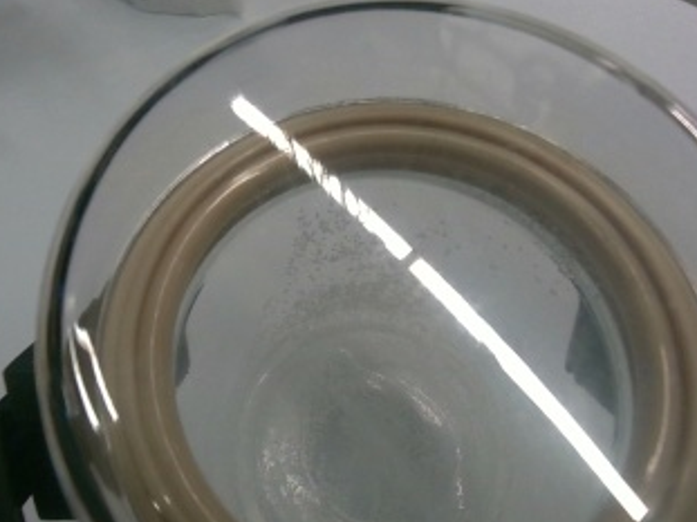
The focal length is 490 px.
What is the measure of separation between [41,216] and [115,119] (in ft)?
0.219

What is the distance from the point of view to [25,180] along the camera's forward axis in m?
0.225

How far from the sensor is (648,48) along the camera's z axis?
31.3cm

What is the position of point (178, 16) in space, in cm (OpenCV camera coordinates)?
(-10.8, -15.5, 30.4)

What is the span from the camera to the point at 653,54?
30.9 cm

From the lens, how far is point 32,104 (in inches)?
9.94

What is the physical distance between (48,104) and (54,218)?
3.19 inches

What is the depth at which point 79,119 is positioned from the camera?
0.815 feet

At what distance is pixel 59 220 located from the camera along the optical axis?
0.209 metres

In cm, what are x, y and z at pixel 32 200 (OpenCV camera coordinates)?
(-14.5, -2.8, 21.8)

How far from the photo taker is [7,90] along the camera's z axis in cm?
25.7

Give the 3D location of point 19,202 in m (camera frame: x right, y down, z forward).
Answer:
(-0.151, -0.027, 0.217)

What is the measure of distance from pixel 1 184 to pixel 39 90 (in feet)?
0.223

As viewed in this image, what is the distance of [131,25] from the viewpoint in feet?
0.968

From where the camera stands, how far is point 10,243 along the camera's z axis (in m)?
0.205
